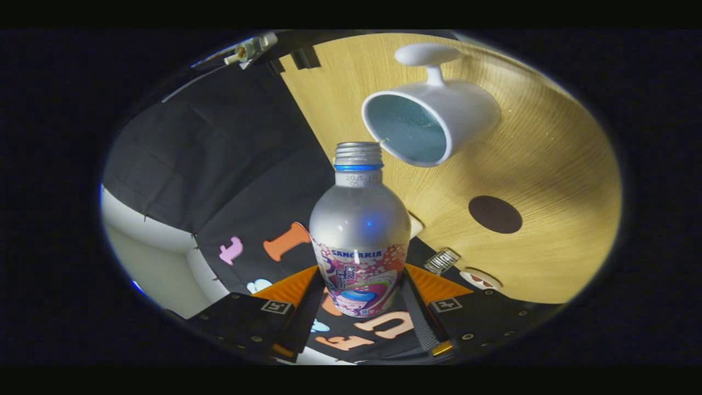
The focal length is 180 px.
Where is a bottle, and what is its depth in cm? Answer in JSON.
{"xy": [359, 220], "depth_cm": 8.8}
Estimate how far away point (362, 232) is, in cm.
8.7
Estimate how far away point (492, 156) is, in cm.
13.4
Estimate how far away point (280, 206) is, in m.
0.761
